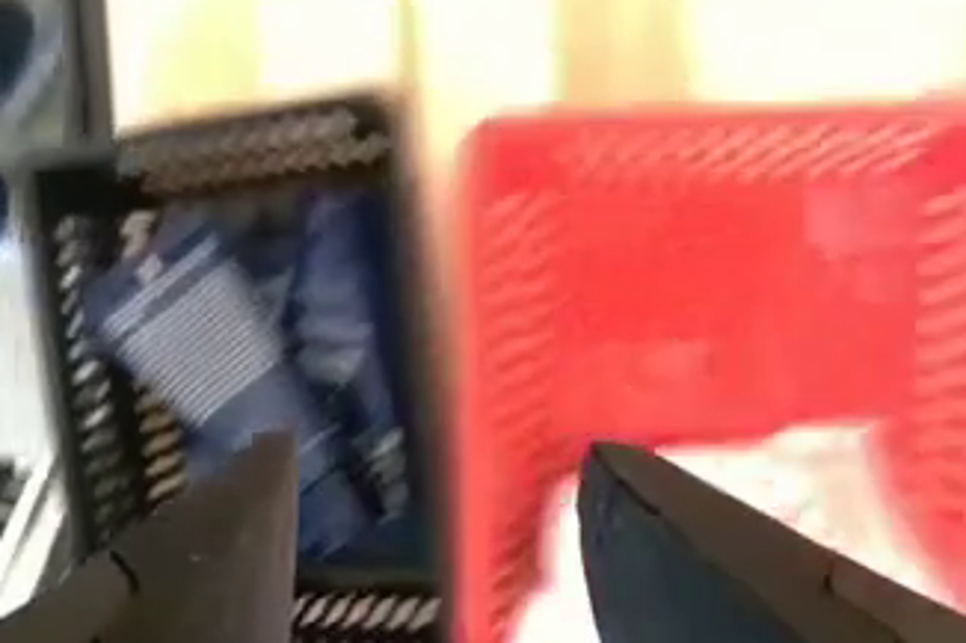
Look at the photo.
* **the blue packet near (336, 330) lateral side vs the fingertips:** left
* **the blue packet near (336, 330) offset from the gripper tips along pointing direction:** 15 cm
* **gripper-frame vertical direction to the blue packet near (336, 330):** down
